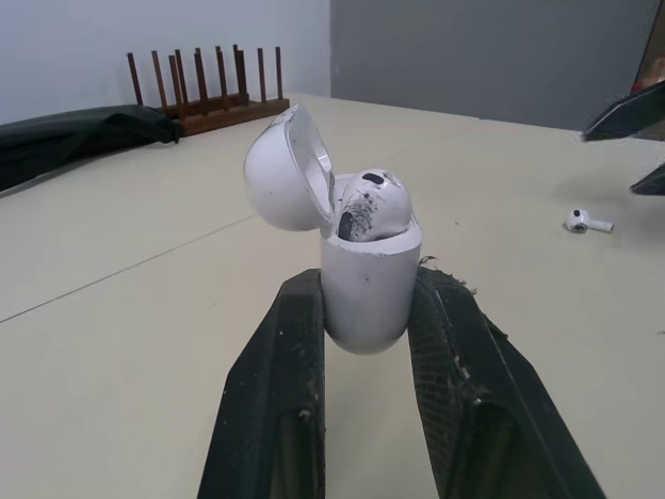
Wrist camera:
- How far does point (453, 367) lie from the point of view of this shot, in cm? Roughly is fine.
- The depth is 6 cm.
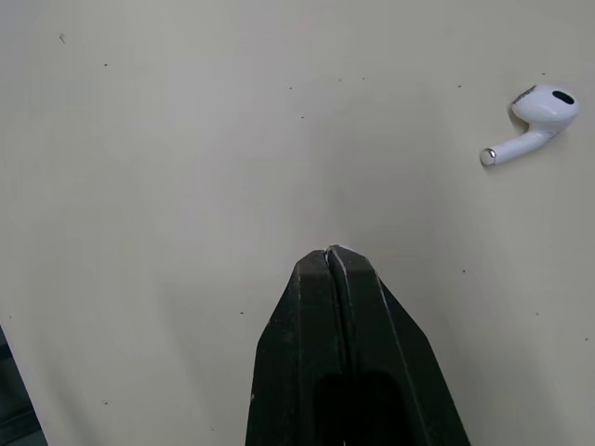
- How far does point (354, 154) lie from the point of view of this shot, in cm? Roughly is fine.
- The depth is 11 cm.
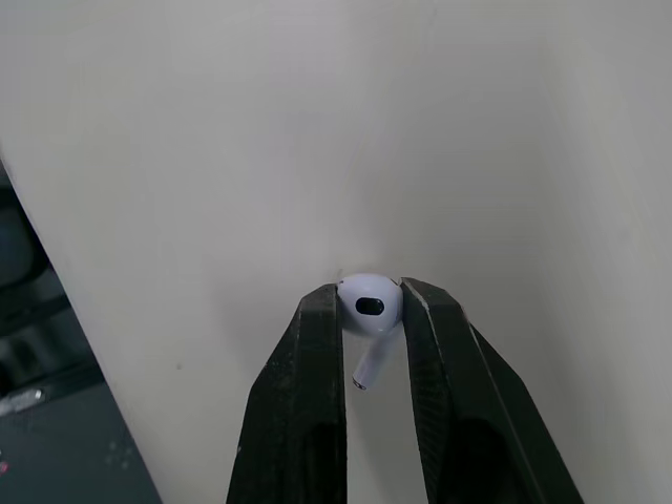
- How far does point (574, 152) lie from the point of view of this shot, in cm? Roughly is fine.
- The depth is 12 cm.
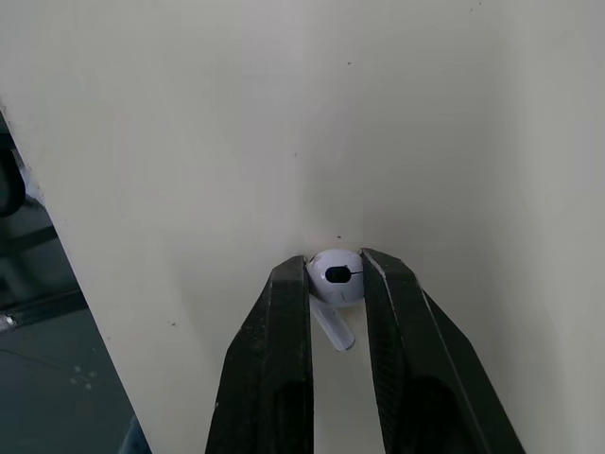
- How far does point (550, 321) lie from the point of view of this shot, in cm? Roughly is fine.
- The depth is 12 cm.
